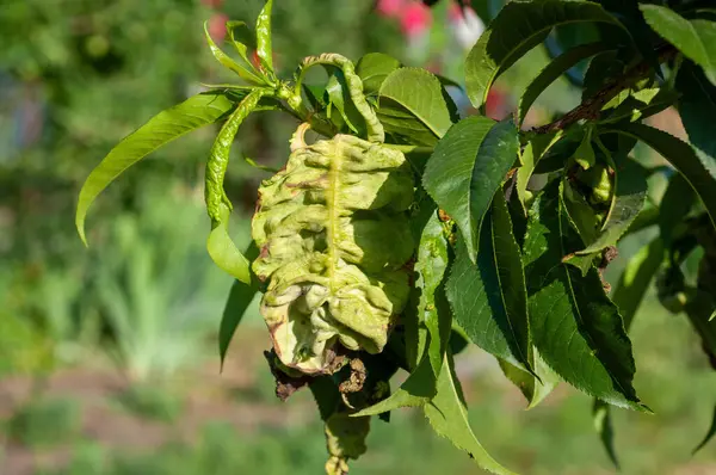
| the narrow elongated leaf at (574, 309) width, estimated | 1.4 inches |
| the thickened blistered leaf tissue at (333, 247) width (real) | 2.7 inches |
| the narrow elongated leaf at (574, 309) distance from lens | 24.4 inches |
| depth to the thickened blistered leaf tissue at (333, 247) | 24.5 inches |
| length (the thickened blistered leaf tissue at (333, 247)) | 4.2 inches |
